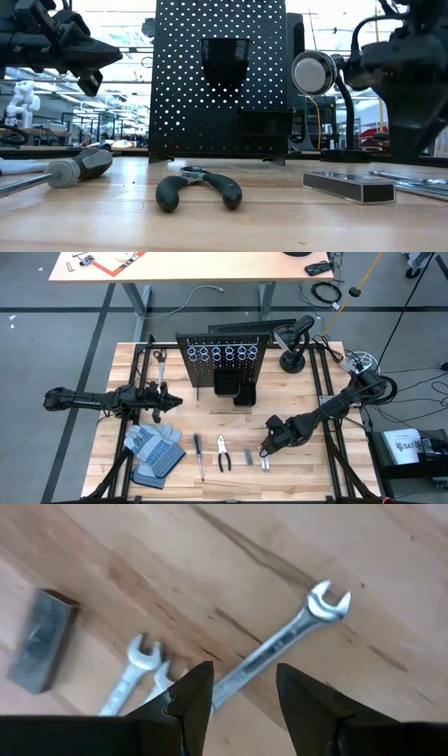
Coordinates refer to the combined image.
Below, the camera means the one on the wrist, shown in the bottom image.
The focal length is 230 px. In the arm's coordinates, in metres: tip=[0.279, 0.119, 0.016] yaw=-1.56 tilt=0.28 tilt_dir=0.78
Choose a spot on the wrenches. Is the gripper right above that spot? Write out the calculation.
Wrenches: at (280, 641)
Where the gripper would land: (251, 656)
Gap right in the picture ≈ 0.017 m
Gap up in the picture ≈ 0.010 m
Picture right, in the arm's axes = (cos(yaw), sin(yaw)) = (cos(-1.56), sin(-1.56)) = (0.011, -1.000)
Picture up, in the arm's axes = (-sin(yaw), cos(yaw)) = (1.000, 0.011)
Move = gap right × picture right + gap up × picture up = 0.017 × (0.011, -1.000) + 0.010 × (1.000, 0.011) = (0.010, -0.017) m
Goal = tip + move = (0.279, 0.119) + (0.010, -0.017) = (0.289, 0.102) m
Length of the move = √(0.010² + (-0.017)²) = 0.01972 m
Lined up (within 0.02 m)? 0.01972 < 0.02, so yes
